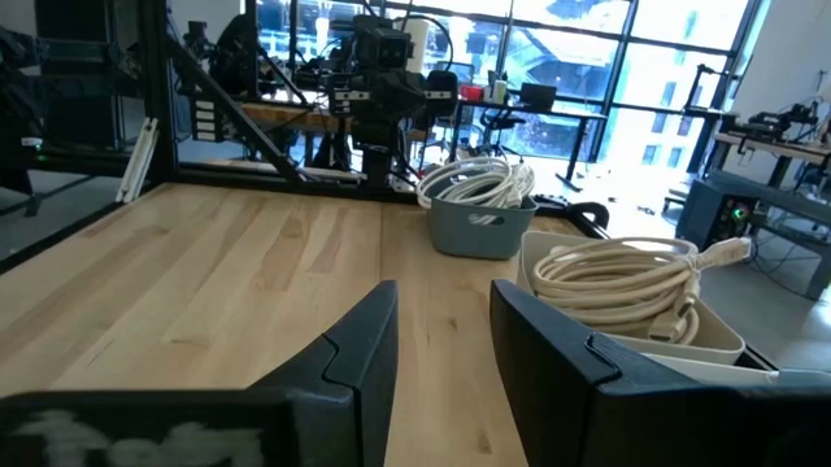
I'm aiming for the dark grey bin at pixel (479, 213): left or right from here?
I'd say right.
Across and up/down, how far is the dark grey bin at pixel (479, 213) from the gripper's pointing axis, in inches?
Shift 2.9 in to the right and 4.4 in down.
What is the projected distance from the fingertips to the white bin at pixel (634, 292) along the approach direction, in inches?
Still 7.5 in.
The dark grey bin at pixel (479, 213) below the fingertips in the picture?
No.
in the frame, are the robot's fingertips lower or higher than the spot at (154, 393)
The robot's fingertips are higher in the frame.
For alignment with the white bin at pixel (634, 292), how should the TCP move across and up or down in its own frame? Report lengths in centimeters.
The alignment correction needed for the white bin at pixel (634, 292) in the end effector's frame is 15.9 cm to the right and 10.0 cm down.
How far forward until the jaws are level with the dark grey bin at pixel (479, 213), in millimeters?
422 mm along the approach axis.
